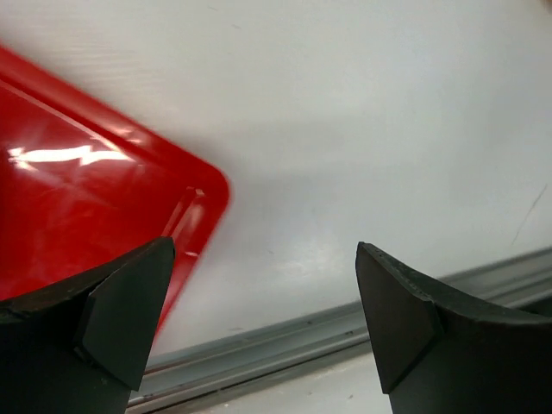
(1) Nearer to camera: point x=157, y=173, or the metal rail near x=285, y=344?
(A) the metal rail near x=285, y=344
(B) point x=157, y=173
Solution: (B) point x=157, y=173
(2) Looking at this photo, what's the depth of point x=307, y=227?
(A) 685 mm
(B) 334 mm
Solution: (B) 334 mm
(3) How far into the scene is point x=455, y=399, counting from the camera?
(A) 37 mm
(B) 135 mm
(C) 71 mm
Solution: (C) 71 mm
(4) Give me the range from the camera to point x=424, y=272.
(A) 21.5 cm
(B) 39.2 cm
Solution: (B) 39.2 cm
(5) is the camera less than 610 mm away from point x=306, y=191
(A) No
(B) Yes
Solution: (B) Yes
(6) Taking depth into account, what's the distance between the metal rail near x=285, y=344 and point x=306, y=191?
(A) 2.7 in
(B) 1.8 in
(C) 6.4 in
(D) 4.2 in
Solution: (C) 6.4 in
